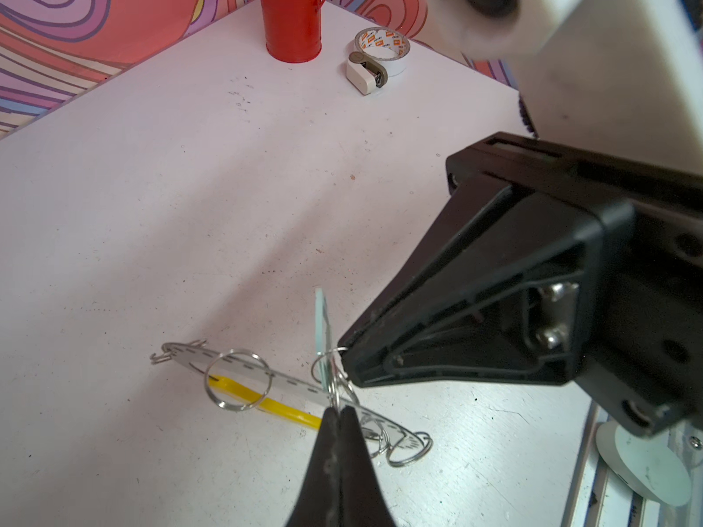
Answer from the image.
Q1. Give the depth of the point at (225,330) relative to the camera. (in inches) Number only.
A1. 11.0

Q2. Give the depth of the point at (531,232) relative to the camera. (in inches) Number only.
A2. 3.3

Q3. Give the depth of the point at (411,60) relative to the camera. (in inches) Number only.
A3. 19.7

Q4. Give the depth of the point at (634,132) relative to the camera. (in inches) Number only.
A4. 3.2

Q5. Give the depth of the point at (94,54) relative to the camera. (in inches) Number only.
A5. 16.3

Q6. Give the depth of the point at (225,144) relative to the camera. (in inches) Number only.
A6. 15.0

